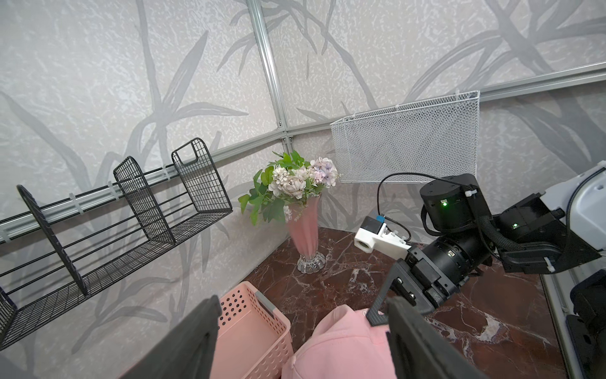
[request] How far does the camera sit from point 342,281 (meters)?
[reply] about 0.589 meters
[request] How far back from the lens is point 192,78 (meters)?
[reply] about 0.618 meters
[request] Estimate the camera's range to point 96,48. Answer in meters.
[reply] about 0.462 meters
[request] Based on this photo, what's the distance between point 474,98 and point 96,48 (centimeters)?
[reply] about 84.1 centimeters
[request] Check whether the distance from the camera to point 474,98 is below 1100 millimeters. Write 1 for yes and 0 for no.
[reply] 1
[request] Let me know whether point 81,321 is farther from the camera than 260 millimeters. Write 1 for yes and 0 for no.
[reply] 1
